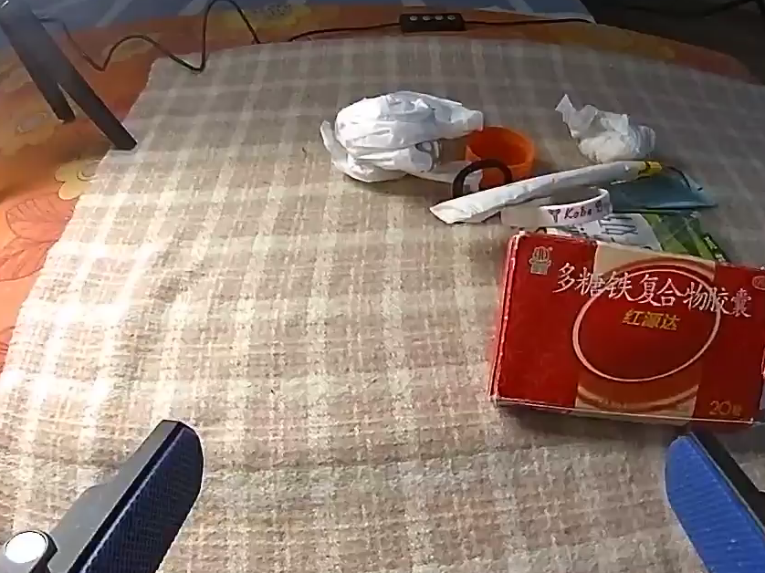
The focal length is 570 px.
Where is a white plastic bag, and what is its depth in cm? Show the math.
Pixel: (388, 137)
Endpoints: (398, 91), (407, 174)
Span in the image = sqrt((407 - 398)**2 + (174 - 91)**2) = 83 px
True span ~ 5.4 cm
Distance = focal length * true span / span in the image = 570 * 5.4 / 83 = 37.1 cm
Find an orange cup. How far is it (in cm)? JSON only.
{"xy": [505, 145], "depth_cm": 40.4}
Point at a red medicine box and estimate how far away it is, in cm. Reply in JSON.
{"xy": [601, 326], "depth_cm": 25.2}
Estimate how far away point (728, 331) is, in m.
0.25
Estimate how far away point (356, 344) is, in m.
0.30
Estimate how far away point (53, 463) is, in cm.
22.9
